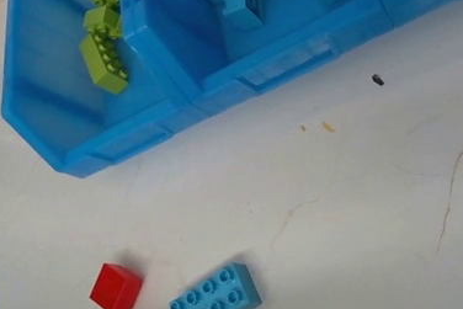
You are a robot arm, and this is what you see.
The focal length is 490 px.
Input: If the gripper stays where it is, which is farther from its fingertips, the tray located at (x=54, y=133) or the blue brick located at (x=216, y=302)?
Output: the tray
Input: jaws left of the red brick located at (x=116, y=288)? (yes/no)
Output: no
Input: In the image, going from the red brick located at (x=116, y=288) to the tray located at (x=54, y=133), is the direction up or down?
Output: up
